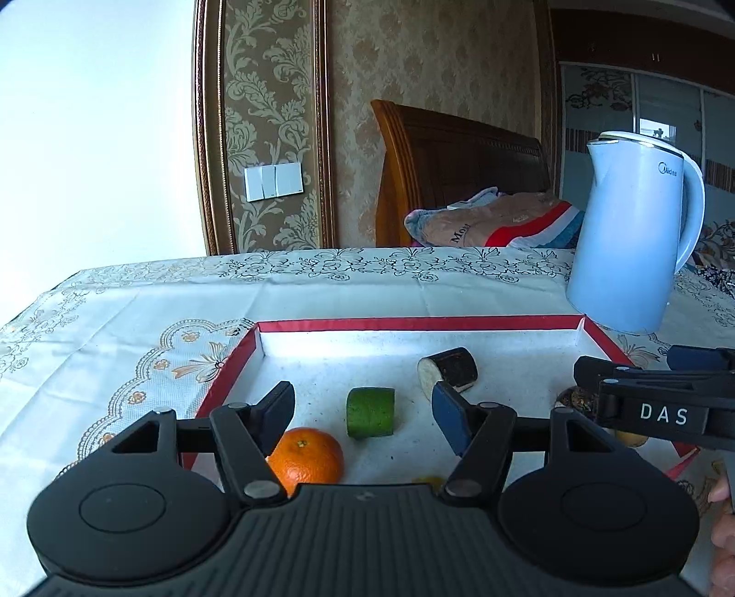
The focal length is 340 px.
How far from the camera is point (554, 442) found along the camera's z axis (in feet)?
0.23

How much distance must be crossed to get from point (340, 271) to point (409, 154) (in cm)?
81.4

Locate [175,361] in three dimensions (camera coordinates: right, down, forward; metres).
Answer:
(-0.184, 0.055, 0.298)

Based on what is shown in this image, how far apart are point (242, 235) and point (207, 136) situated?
0.929ft

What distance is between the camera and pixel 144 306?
40.2 cm

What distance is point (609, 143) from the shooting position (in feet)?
0.93

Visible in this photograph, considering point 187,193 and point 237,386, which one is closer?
point 237,386

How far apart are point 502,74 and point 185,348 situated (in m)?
2.25

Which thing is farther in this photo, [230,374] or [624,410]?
[230,374]

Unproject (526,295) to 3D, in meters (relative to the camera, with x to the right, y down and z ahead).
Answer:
(0.213, -0.012, 0.414)

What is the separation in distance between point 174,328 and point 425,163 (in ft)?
3.62

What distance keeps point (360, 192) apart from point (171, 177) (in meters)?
0.66

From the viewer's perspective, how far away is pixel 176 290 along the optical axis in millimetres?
447

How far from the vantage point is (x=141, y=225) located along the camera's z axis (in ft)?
2.33

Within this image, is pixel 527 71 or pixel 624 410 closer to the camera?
pixel 624 410

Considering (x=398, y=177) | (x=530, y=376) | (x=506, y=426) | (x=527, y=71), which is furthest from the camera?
(x=527, y=71)

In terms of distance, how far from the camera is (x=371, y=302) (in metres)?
0.40

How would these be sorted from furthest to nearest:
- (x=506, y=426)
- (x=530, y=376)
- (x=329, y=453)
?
1. (x=530, y=376)
2. (x=329, y=453)
3. (x=506, y=426)

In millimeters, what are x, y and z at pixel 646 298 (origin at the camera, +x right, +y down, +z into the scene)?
(339, -9, 309)

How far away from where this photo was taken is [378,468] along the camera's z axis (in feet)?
0.65

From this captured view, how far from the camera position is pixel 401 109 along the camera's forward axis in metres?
1.12

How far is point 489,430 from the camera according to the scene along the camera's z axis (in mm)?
82

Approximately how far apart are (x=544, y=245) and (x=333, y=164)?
826mm
